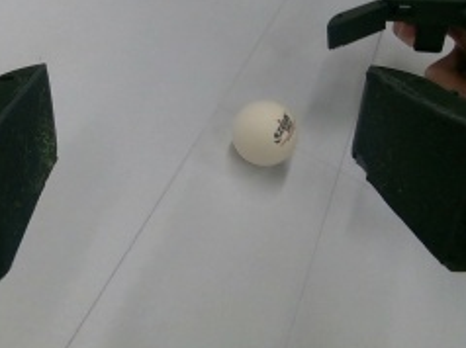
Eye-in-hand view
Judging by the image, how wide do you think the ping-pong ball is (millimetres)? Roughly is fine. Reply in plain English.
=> A gripper closing on the ping-pong ball needs an opening of about 37 millimetres.
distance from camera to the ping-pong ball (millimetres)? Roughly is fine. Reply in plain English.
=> In camera coordinates, the ping-pong ball has a depth of 247 millimetres.
